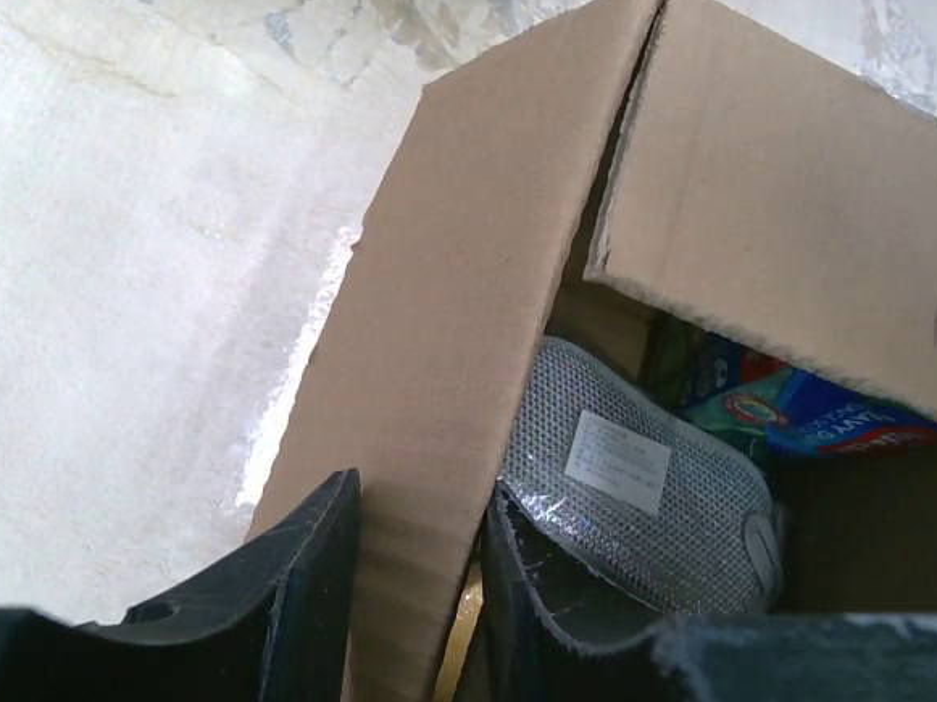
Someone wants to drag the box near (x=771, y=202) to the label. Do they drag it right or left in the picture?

left

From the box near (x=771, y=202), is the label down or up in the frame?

down

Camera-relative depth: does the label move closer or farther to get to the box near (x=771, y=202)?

closer

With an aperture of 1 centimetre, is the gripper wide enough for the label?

no

